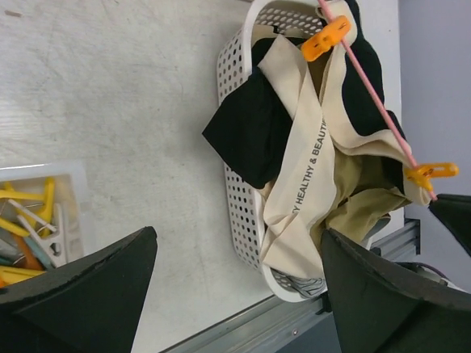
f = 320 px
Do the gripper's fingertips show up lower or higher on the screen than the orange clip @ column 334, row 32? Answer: Lower
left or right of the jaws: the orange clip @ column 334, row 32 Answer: Right
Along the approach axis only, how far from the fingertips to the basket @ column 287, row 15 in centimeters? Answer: Around 32.1 centimetres
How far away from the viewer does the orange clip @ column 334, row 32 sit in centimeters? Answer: Around 24.5 centimetres
